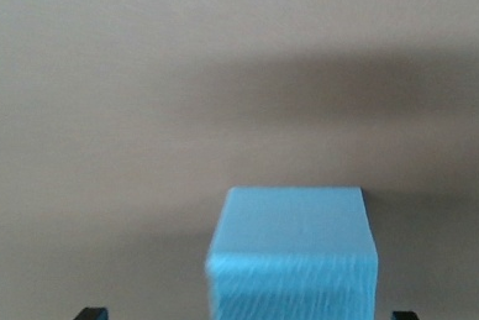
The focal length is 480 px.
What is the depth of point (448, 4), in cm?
19.0
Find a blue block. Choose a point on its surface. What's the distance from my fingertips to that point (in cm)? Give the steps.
Where the fingertips would meet: at (251, 319), depth ≈ 16.4 cm
Blue block: at (293, 251), depth ≈ 16.9 cm
Forward = object depth - fingertip depth = 16.9 - 16.4 = 0.5 cm
Right of the fingertips ≈ 1.4 cm
Down from the fingertips ≈ -2.2 cm
Straight-line distance = √(forward² + right² + down²) = √(0.5² + 1.4² + (-2.2)²) = 2.7 cm
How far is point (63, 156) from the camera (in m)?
0.215
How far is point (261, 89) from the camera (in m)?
0.202
